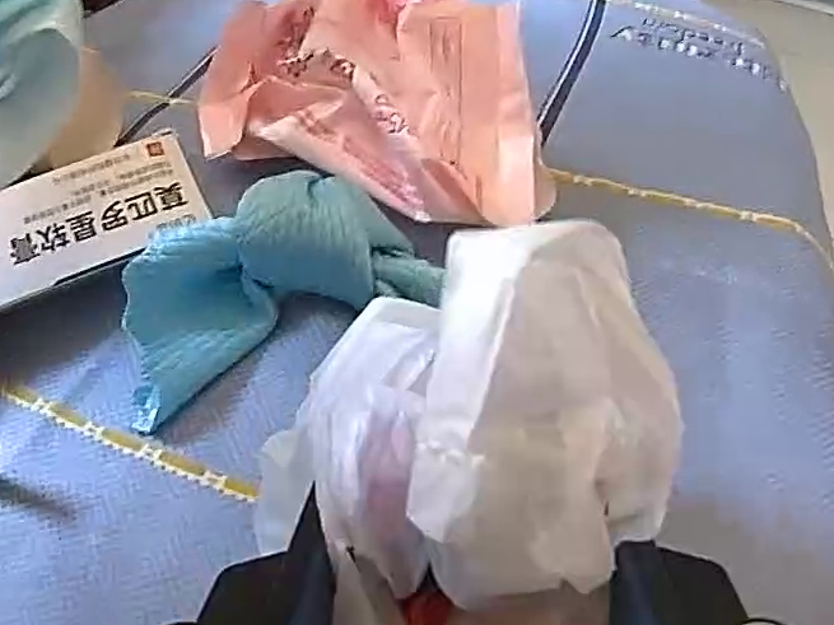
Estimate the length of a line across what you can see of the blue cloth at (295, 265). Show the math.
Physical span ≈ 8.0 cm
Endpoints: (132, 341), (391, 221)
Span in the image = sqrt((391 - 132)^2 + (341 - 221)^2) = 285 px
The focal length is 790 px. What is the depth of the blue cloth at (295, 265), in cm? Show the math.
Distance from the camera = focal length * physical span / span in the image = 790 * 8.0 / 285 = 22.2 cm
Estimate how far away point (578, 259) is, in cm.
11.1
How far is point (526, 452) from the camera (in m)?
0.098
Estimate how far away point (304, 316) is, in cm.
22.6
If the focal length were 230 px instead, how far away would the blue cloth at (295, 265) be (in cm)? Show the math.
Distance from the camera = focal length * physical span / span in the image = 230 * 8.0 / 285 = 6.5 cm
